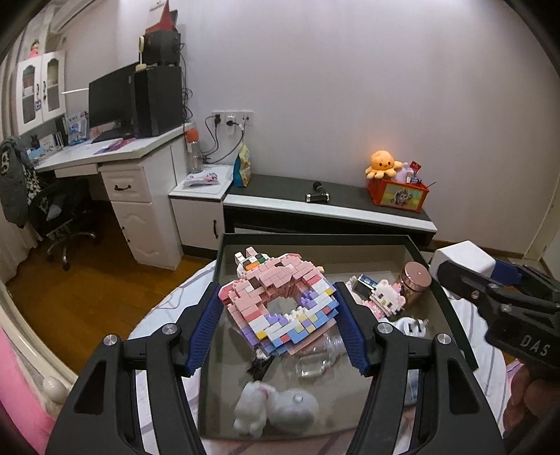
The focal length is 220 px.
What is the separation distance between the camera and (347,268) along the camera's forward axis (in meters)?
0.303

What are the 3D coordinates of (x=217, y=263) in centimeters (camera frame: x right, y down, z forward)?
(-6.4, 3.6, 23.2)

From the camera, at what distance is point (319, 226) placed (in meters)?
1.043

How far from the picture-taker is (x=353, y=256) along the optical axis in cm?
29.8

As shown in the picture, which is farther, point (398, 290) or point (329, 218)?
point (329, 218)

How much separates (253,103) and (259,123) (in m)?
0.125

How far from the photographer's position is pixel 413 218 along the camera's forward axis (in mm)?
1025

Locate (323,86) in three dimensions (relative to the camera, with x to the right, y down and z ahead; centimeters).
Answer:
(25.9, -76.7, 94.9)

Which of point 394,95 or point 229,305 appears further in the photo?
point 394,95

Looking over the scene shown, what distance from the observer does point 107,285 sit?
99.8cm

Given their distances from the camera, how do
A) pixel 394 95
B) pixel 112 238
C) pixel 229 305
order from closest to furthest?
pixel 229 305 < pixel 394 95 < pixel 112 238

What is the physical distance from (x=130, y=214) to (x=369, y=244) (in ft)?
3.539

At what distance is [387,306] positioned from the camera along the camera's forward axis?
0.699 feet

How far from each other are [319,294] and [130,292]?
1.277 meters

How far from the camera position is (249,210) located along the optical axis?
1.044 meters

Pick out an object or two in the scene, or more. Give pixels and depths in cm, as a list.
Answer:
- dark open box (315, 239): 28.3 cm
- rose-gold lidded jar (417, 284): 21.9 cm
- low cabinet (329, 206): 103.9 cm
- white plush (273, 410): 12.5 cm
- orange toy box (399, 192): 103.5 cm

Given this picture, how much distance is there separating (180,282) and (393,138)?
1490 mm

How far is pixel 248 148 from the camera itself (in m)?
1.214
